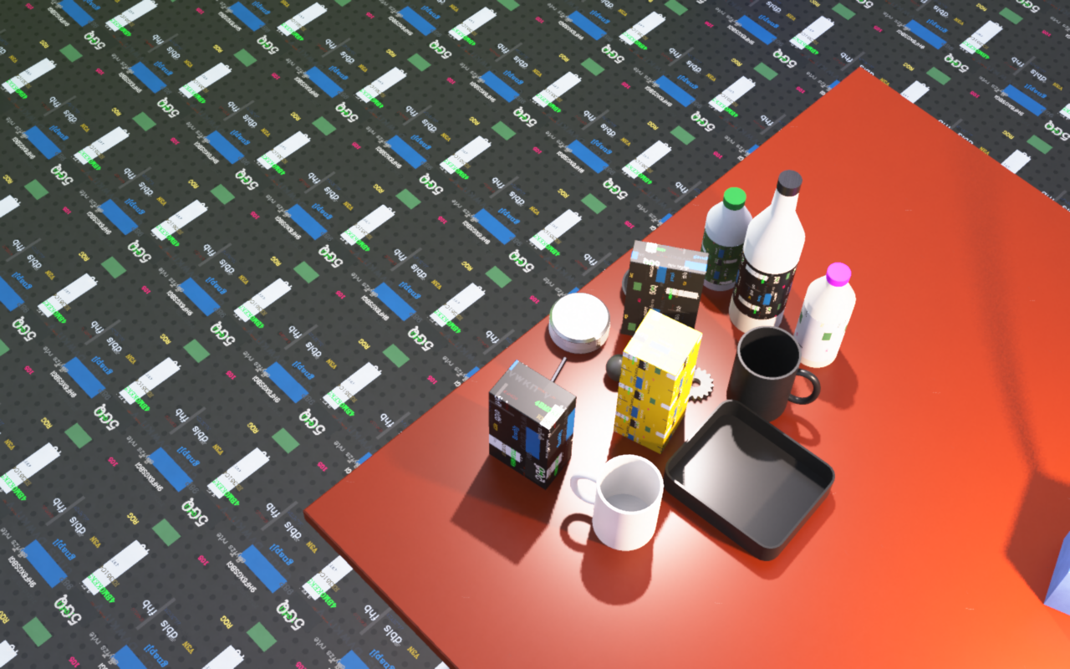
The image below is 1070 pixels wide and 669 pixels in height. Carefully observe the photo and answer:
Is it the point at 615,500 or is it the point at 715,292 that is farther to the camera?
the point at 715,292

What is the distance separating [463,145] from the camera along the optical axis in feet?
10.60

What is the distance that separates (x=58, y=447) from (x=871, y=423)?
157.1 cm

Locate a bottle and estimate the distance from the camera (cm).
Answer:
(725,239), 203.3 cm

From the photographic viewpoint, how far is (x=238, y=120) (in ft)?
10.68

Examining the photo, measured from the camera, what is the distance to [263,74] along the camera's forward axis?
131.13 inches

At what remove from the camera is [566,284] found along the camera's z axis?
9.953ft

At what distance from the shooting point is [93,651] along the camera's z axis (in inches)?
101.78

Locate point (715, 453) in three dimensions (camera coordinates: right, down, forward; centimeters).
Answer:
(24.2, 15.9, 198.5)

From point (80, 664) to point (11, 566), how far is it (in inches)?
9.40

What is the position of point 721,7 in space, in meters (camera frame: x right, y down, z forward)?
(0.437, -0.764, 3.476)

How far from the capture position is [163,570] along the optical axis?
8.763 feet

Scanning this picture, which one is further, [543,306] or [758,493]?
[543,306]

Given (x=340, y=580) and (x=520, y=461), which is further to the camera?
(x=340, y=580)

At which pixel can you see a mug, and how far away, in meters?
(768,360), 2.028 meters

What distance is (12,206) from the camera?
3.11 m

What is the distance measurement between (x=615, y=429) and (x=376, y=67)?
1607 millimetres

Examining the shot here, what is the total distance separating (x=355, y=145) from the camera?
3223 mm

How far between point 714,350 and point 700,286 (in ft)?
0.50
